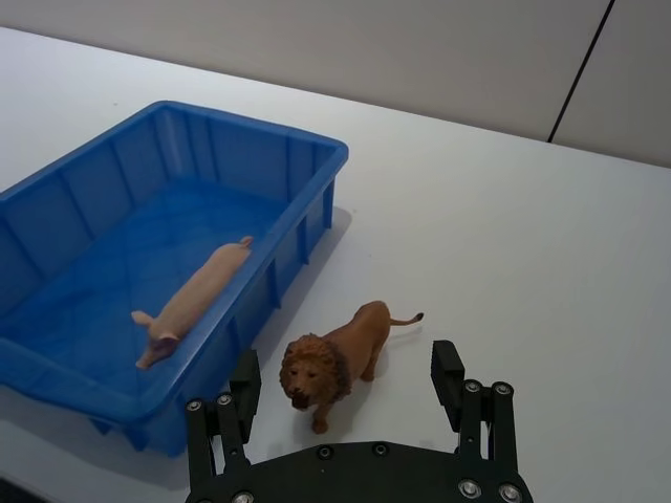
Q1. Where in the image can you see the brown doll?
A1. (x=336, y=362)

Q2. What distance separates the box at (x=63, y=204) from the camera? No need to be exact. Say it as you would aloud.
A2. Twenty-nine centimetres

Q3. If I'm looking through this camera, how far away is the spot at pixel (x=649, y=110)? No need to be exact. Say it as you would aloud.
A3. Forty-three centimetres

